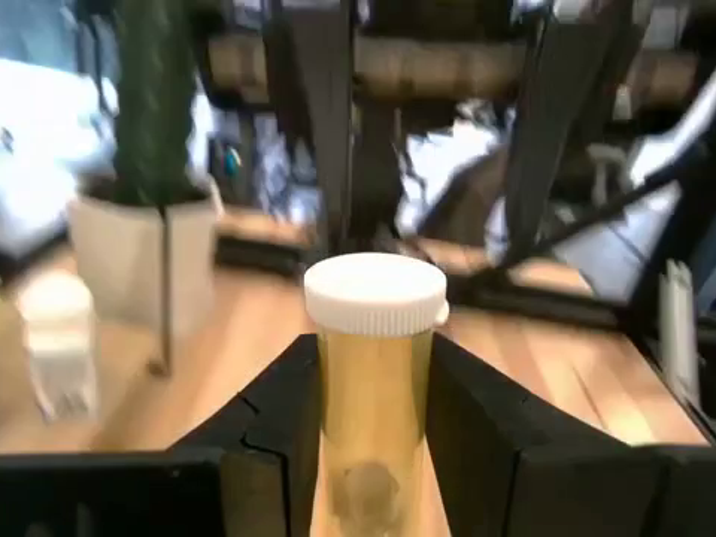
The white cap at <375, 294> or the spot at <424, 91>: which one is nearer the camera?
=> the white cap at <375, 294>
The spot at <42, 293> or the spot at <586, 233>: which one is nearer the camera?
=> the spot at <42, 293>
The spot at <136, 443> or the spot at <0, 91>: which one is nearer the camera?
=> the spot at <136, 443>
